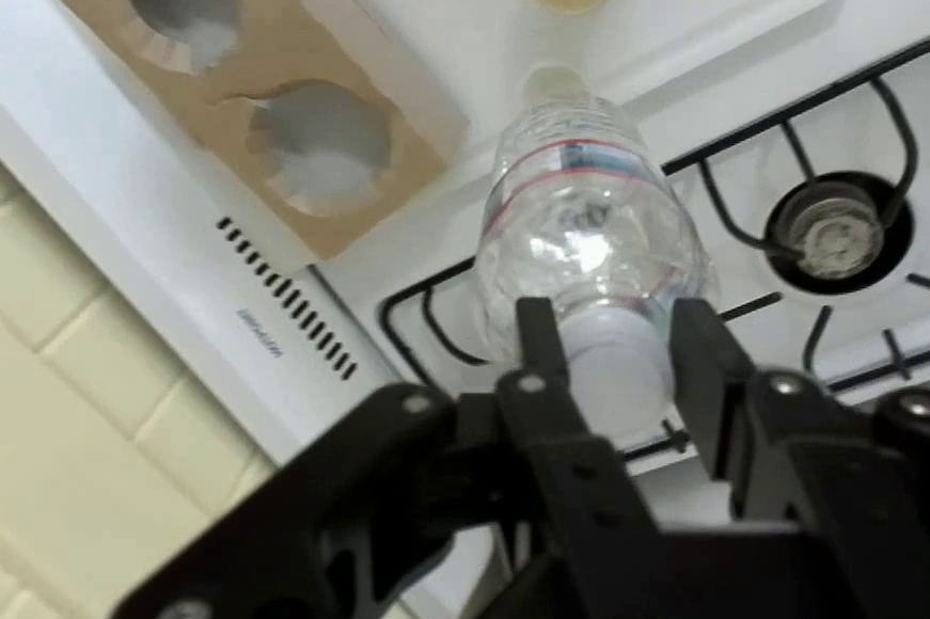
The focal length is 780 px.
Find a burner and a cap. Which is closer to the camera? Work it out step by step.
Burner: at (824, 224), depth ≈ 54.6 cm
Cap: at (611, 336), depth ≈ 16.8 cm
Comparison: 16.8 < 54.6
Closer: cap
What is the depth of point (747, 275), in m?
0.588
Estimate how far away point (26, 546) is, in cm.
41.9
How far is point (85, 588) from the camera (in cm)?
43.5
